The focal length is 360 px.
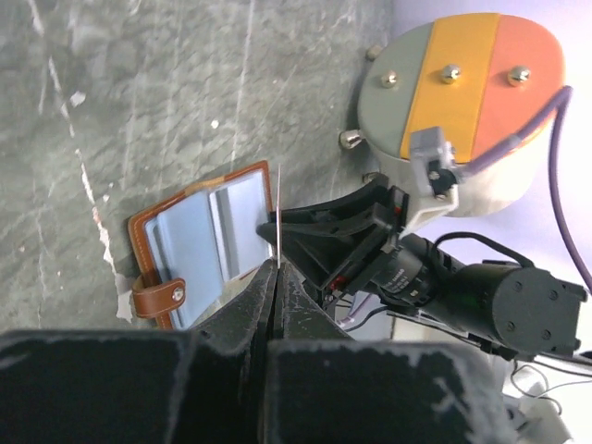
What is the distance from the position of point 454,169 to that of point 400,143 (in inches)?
8.15

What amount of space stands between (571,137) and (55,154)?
28.81 inches

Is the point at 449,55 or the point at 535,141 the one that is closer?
the point at 535,141

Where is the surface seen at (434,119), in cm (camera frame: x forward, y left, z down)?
(43.6, -16.8, -12.6)

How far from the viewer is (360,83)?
0.546 m

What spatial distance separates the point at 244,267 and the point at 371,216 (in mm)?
136

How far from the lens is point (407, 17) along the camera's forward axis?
0.656 m

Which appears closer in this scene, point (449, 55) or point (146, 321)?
point (146, 321)

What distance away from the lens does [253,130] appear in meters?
0.346

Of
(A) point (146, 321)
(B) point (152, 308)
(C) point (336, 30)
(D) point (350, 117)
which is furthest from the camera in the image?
(D) point (350, 117)

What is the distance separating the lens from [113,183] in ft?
0.761

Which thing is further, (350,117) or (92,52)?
(350,117)

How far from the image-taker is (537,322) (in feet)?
0.784

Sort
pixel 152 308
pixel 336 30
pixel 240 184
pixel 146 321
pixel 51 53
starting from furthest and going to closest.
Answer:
pixel 336 30 → pixel 240 184 → pixel 146 321 → pixel 152 308 → pixel 51 53

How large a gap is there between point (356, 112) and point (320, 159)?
5.18 inches

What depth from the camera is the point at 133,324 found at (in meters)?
0.262

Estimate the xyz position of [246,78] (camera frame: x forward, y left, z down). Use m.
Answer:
(0.326, 0.044, -0.132)

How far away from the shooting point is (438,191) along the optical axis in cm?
25.7

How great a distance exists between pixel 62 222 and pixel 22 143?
0.154 ft

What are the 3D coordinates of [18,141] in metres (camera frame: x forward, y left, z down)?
(0.184, 0.142, -0.042)

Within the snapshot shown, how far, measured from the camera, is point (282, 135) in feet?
1.279

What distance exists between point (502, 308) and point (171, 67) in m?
0.282

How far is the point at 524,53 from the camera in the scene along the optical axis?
0.425 meters
